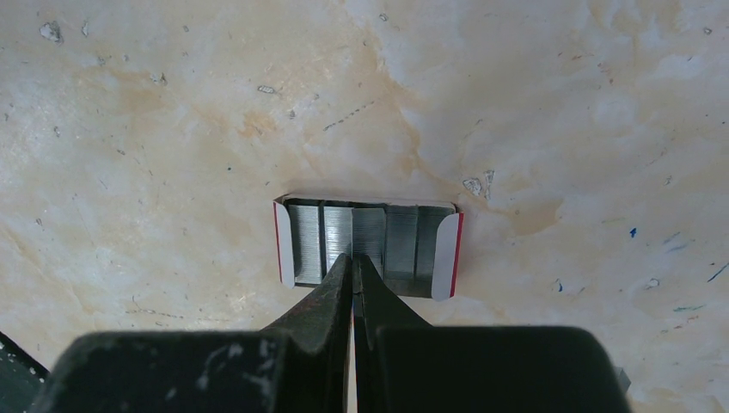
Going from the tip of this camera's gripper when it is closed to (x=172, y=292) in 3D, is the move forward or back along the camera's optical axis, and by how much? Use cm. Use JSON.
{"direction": "forward", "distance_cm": 3.4}

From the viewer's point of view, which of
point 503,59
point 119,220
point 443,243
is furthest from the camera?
point 119,220

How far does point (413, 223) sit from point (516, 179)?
4.2 centimetres

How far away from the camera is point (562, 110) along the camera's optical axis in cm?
12.7

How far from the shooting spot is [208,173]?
15.5cm

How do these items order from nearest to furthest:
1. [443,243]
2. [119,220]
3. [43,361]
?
[443,243] < [119,220] < [43,361]

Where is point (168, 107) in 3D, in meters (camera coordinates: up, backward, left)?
(0.040, -0.146, 0.078)

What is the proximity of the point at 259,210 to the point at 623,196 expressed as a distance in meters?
0.143

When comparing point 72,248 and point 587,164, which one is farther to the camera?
point 72,248

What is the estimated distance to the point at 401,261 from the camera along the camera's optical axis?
0.150 metres

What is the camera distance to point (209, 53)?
0.444 feet

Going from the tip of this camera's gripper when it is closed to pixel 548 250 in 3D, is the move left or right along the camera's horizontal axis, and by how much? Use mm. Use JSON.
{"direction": "right", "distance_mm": 77}

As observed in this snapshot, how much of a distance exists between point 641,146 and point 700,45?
3.3 centimetres

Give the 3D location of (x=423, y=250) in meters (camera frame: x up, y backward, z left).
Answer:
(-0.017, -0.148, -0.023)

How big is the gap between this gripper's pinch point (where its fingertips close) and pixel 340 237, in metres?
0.011

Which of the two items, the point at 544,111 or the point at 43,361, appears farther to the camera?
the point at 43,361

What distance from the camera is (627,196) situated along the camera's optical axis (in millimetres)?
136

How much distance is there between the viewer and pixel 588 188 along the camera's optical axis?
0.137m

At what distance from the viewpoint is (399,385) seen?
3.1 centimetres

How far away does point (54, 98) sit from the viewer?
0.494ft

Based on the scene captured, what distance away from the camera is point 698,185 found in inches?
5.16

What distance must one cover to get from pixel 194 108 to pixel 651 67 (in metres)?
0.161

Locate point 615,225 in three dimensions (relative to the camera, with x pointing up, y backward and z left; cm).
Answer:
(-0.6, -14.1, -9.6)

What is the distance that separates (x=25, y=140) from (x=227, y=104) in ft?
0.320

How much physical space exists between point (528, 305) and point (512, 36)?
0.354 ft

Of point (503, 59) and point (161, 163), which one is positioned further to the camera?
point (161, 163)

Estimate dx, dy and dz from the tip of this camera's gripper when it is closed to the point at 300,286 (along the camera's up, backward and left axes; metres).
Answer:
(-0.014, -0.014, 0.024)
